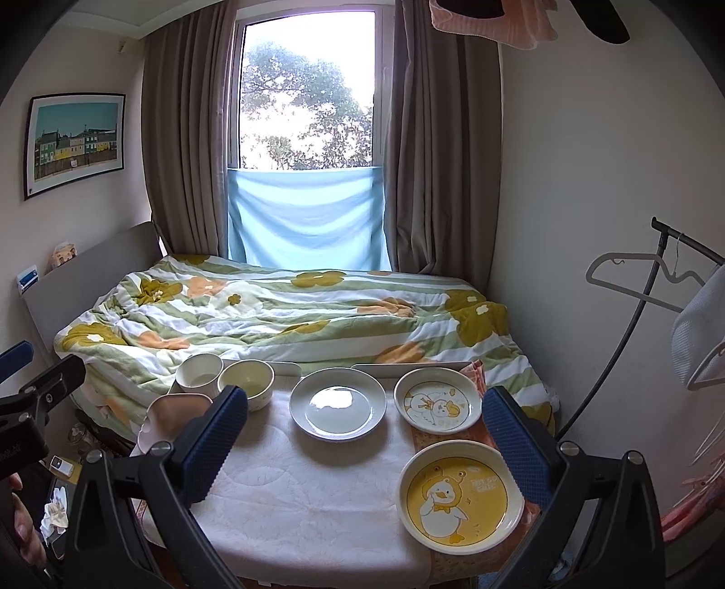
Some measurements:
Which sits further from the lens, the white duck plate at 437,404 or the cloth-covered bench at 290,489?
white duck plate
In this picture, how far from the camera is the plain white plate at 337,403? I need it in inches. Digits only.
19.8
How far does the camera sit from the yellow duck plate at 459,496? I need it in inches. Digits only.
12.6
camera to the orange patterned mat at 476,371 distance pls
I need it in inches. Digits only.
20.4
how far is the yellow duck plate at 459,496 from the orange patterned mat at 476,371 in real life
I need it in inches. Digits only.
10.3
what is distance of the bed at 280,312 to the camera
I need it in inches. Digits only.
43.7
Tell me the distance from the viewpoint to the surface at 186,152. I need it in inches. Digits only.
46.6
hey which is further back, the surface at 341,192 or the surface at 404,145
surface at 341,192
